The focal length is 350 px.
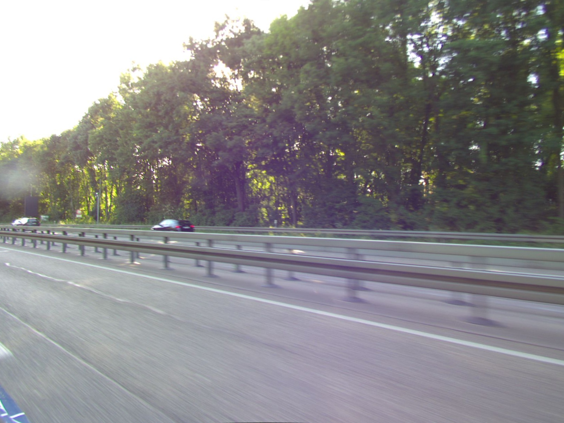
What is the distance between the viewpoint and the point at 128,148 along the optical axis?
135ft

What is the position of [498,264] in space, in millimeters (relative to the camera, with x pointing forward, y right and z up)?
(6346, 3790, -908)

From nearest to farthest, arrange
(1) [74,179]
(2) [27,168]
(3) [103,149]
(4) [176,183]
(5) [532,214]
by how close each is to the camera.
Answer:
(5) [532,214]
(4) [176,183]
(3) [103,149]
(2) [27,168]
(1) [74,179]

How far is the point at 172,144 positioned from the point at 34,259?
766 inches

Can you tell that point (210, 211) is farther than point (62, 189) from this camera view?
No

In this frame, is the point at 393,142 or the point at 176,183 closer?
the point at 393,142

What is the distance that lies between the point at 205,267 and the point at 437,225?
15919mm

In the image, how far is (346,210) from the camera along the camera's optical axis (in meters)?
26.8

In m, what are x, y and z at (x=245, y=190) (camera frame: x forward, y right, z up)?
(36.91, -3.82, 2.15)

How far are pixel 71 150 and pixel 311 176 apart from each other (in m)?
43.3

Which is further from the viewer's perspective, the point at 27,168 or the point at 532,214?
the point at 27,168

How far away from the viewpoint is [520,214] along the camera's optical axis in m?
20.6

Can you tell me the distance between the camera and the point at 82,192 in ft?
217

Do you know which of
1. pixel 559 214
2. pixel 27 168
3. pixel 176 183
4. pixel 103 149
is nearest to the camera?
pixel 559 214

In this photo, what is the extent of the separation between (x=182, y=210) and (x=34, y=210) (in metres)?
49.5

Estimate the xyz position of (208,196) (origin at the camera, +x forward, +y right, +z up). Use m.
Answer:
(37.13, -7.82, 1.52)

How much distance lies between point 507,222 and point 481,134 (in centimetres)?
513

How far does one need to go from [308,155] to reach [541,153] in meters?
14.3

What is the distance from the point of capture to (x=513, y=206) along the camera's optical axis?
67.0ft

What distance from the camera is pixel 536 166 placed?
21123 millimetres

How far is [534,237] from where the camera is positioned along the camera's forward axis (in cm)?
1679

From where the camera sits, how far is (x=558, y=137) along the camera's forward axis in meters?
20.7

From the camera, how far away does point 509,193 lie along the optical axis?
20.6 meters
